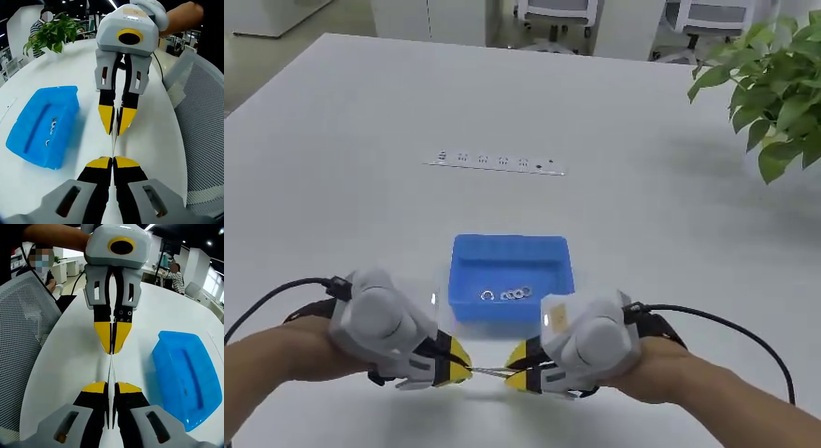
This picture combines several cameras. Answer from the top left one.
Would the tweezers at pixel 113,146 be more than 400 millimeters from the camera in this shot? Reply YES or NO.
NO
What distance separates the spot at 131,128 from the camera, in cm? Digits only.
19
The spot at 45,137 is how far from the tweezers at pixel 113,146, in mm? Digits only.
139
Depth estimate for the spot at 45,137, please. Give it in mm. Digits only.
166
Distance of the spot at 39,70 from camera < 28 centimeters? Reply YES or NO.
NO
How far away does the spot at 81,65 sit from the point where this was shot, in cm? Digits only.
41
